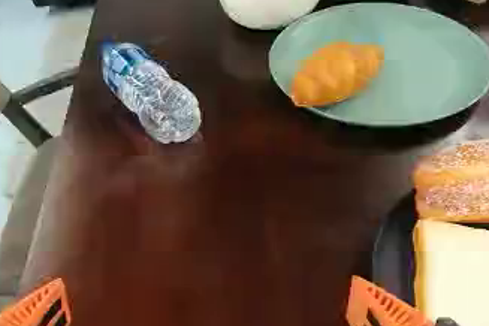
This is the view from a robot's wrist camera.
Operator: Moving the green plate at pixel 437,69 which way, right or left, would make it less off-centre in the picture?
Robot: Left
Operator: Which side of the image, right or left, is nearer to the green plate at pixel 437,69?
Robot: Right
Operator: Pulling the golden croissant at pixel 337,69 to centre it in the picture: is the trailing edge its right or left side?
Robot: Right
